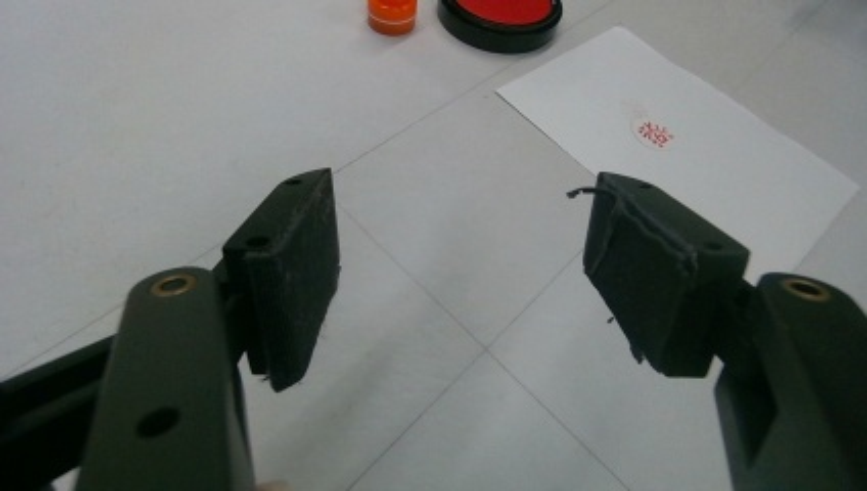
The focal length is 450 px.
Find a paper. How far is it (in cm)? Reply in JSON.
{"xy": [675, 162], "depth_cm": 20.7}
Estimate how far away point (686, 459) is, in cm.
13.9
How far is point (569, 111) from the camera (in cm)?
21.6
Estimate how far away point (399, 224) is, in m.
0.17
